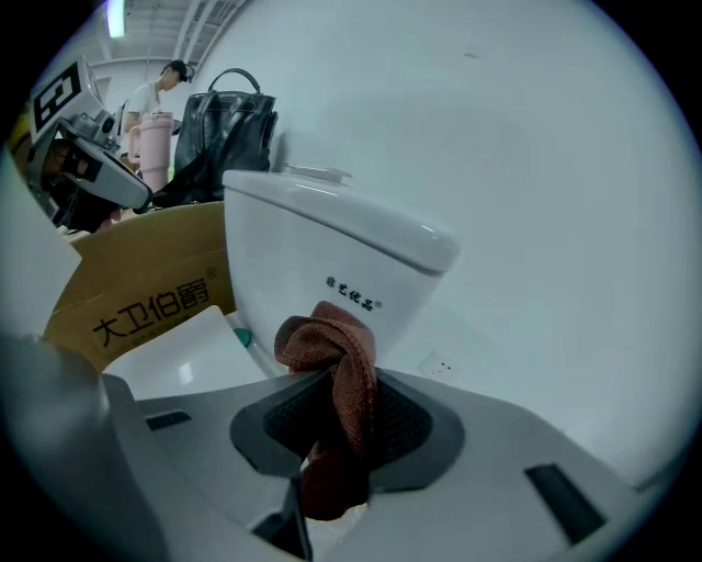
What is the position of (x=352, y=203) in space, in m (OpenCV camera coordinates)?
(0.002, -0.052, 0.103)

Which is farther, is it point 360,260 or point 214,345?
point 214,345

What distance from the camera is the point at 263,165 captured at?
1.211ft

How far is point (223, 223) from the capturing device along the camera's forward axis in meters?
0.342

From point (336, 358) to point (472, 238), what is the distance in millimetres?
270

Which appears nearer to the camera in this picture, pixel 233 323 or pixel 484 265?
pixel 484 265

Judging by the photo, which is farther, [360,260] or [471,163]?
[471,163]

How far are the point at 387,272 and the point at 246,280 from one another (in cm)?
25.4

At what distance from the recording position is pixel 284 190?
0.132 meters

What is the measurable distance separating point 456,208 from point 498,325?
22.0cm

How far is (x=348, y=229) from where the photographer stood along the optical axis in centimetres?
11.0

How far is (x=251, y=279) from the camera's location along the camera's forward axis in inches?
9.42

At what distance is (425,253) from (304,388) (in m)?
0.098

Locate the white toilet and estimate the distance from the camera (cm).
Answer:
(328, 247), 12.5 cm

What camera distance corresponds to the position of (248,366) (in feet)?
0.824

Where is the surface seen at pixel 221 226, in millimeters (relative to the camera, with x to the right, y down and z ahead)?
(-322, -138, 342)

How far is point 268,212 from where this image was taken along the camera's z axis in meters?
0.156

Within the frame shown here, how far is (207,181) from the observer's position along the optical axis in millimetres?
286

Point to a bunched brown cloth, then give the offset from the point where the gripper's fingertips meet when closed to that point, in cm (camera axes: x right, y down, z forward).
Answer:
(335, 367), offset (-0.3, 0.2, -0.7)
